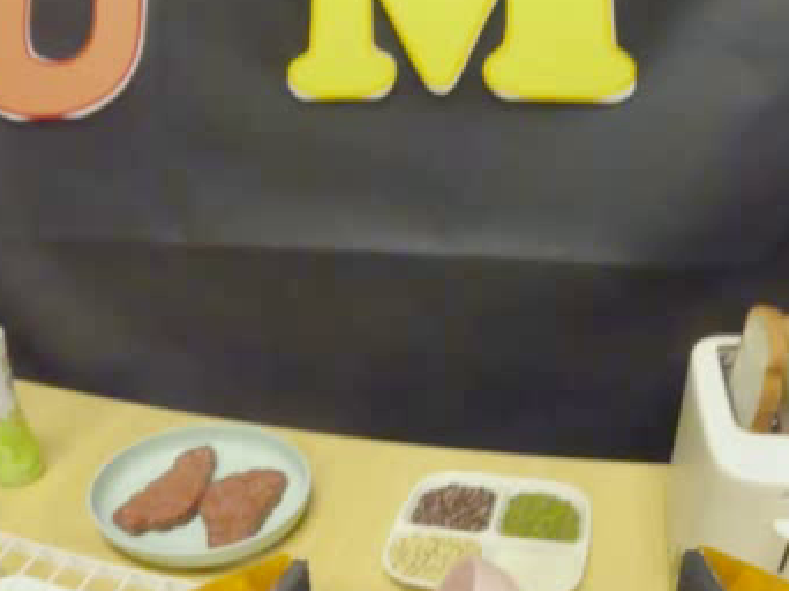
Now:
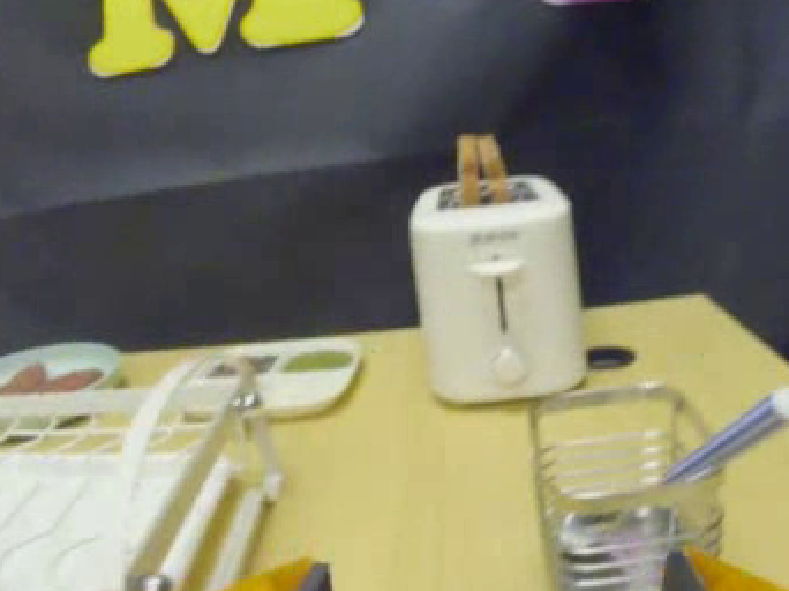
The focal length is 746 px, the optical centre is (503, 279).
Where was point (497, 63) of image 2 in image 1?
[786, 170]
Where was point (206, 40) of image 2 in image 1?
[439, 76]
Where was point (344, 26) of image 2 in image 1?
[613, 90]
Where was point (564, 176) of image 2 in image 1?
out of view
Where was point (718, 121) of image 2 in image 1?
out of view
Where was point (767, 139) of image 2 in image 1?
out of view
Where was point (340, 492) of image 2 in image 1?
out of view
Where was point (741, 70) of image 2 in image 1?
out of view
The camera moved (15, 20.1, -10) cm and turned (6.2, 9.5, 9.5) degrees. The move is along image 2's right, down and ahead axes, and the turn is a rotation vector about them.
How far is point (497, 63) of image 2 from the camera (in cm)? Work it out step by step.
Same point in image 1: (786, 170)
Lens distortion: too large to triangulate
Estimated depth ≈ 83.0 cm
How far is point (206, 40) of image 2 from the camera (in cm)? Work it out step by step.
Same point in image 1: (439, 76)
Lens distortion: too large to triangulate
Estimated depth ≈ 78.1 cm
